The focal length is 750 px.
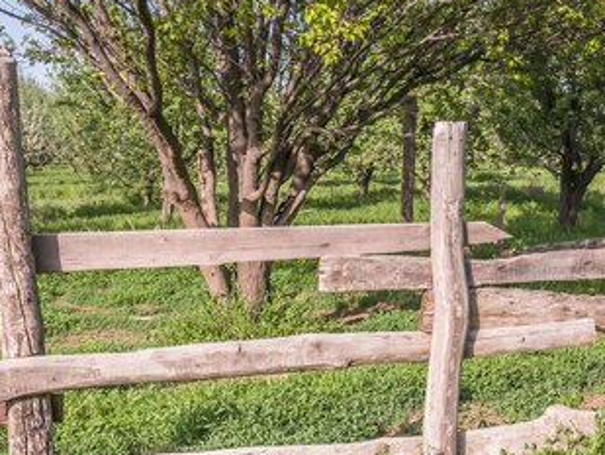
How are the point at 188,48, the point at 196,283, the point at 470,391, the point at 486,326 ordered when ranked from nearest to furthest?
the point at 486,326, the point at 470,391, the point at 188,48, the point at 196,283

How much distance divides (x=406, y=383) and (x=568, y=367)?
1.69m

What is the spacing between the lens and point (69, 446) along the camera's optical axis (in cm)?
596

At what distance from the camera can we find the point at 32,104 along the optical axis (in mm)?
60759

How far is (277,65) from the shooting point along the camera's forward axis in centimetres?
987

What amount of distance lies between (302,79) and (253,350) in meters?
6.36

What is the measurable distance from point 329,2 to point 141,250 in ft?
15.1

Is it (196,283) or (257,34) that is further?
(196,283)

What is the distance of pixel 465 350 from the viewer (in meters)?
4.29

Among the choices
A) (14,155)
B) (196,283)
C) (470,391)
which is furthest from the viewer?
(196,283)

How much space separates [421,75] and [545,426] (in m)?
7.05

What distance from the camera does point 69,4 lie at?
8.70 m

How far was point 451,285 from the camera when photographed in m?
4.18

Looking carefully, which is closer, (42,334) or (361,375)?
(42,334)

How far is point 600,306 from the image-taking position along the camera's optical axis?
4668 millimetres

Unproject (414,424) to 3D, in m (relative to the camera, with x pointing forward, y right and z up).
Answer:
(6.23, 0.95, -1.67)

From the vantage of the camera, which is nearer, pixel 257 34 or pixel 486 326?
pixel 486 326

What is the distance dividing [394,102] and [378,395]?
496 cm

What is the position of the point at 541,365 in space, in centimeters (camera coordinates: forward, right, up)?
(748, 246, -142)

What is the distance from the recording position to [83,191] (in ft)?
112

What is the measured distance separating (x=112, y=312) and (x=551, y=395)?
23.3 ft

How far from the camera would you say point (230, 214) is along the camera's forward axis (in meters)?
11.4

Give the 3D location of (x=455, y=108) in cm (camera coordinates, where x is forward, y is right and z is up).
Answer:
(1182, 244, 188)
